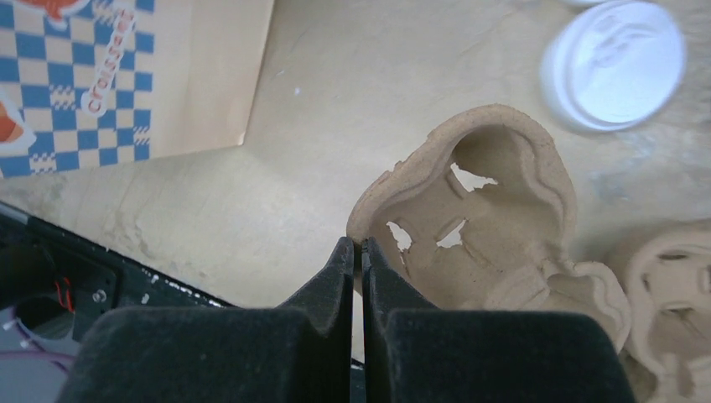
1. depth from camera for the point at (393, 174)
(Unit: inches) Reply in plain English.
5.5 inches or so.
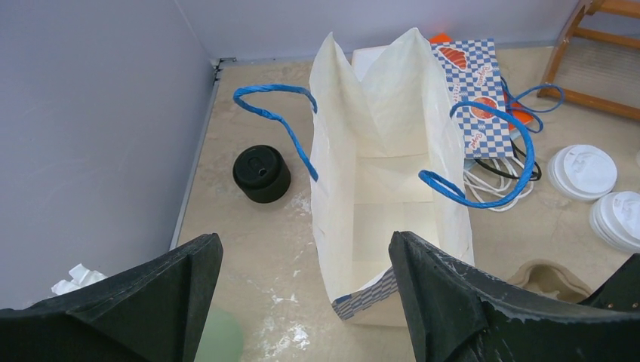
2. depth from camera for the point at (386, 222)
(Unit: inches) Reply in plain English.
20.9 inches or so.
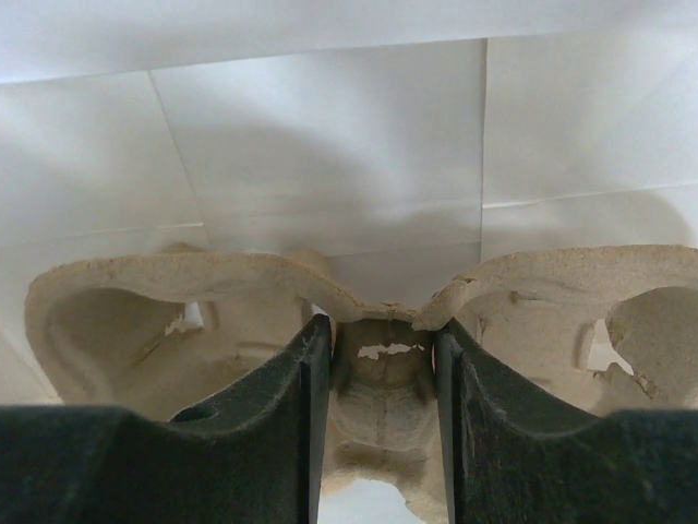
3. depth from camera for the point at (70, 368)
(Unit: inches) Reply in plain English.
6.0 inches or so.
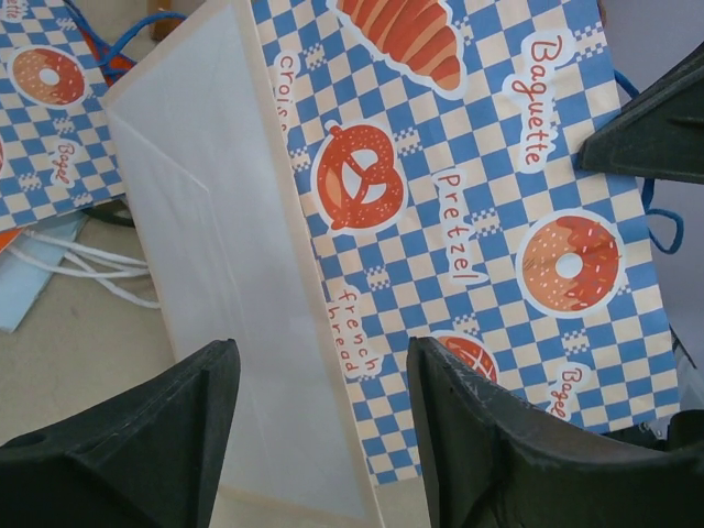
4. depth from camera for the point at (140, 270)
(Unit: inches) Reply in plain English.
13.4 inches or so.
